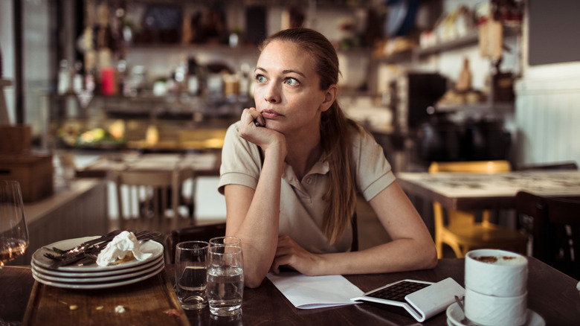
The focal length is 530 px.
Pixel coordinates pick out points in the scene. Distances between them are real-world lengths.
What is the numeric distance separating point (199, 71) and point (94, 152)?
1525 mm

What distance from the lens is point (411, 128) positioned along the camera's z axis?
5.77 meters

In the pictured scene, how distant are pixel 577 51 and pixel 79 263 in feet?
12.4

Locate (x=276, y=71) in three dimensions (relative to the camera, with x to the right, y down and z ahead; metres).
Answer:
(-0.04, -0.25, 1.47)

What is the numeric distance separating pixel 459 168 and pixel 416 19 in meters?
3.73

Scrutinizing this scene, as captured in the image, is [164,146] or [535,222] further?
[164,146]

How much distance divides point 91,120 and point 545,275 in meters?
5.52

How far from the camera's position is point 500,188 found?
2773mm

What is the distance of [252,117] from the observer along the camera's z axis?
1.46 meters

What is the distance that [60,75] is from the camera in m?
5.75

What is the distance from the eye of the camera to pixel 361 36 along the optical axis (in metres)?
7.51

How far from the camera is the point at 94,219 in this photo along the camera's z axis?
360 cm

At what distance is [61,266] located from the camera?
3.62ft

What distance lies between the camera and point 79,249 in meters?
1.19

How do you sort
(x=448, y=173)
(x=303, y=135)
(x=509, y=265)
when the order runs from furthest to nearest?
(x=448, y=173)
(x=303, y=135)
(x=509, y=265)

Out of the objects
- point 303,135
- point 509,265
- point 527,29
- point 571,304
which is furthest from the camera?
point 527,29

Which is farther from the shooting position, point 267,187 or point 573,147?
point 573,147

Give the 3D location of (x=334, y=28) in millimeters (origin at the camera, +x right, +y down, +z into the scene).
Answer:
(637, -1933, 7570)

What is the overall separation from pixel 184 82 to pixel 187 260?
17.1 ft

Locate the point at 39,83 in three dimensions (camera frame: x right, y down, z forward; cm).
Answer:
(-278, -88, 582)

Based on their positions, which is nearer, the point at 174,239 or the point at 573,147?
the point at 174,239

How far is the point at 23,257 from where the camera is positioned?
230 cm

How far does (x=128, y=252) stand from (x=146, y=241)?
0.13 meters
